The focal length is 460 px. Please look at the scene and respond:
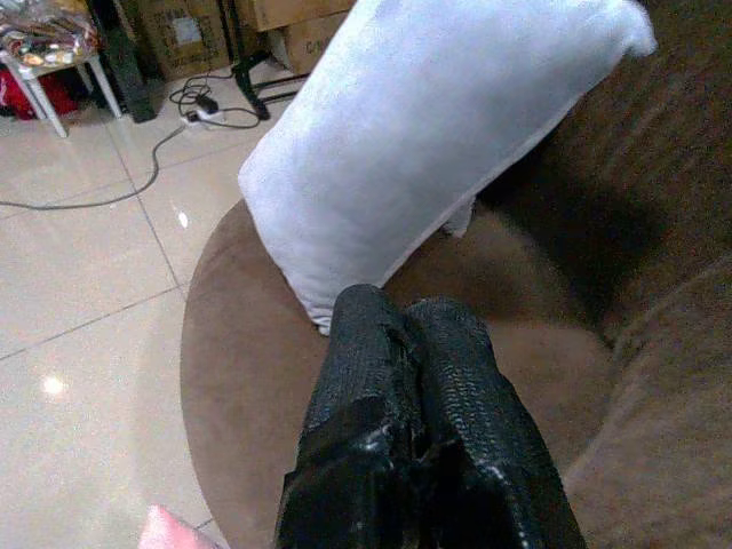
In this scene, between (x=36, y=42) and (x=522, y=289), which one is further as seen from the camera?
(x=36, y=42)

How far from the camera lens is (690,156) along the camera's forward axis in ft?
1.487

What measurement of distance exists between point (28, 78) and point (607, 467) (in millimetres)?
1964

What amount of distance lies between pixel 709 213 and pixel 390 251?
0.298 meters

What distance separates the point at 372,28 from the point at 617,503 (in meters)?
0.423

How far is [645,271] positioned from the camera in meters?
0.484

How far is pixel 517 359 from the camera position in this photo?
0.521 meters

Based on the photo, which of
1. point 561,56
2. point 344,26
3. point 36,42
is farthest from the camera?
point 36,42

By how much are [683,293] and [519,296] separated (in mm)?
188

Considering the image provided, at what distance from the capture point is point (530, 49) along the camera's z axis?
14.23 inches

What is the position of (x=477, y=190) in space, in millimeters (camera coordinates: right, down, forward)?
(108, -78, 458)

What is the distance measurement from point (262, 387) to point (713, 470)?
1.269ft

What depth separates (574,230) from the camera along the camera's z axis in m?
0.592

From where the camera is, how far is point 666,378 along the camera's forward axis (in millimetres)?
360

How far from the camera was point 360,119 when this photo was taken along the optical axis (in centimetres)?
43.2

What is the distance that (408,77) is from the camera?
1.326ft

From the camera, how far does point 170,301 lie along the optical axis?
1131 mm

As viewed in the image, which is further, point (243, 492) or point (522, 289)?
point (522, 289)

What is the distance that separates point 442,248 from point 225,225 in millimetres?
329

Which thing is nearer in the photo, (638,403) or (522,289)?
(638,403)

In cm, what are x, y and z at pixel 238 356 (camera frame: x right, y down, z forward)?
(-14.8, 9.9, 52.6)

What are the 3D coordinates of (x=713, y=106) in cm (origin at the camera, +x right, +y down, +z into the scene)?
(33.2, -15.6, 44.6)

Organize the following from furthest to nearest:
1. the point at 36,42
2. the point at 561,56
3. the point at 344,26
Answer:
the point at 36,42 → the point at 344,26 → the point at 561,56
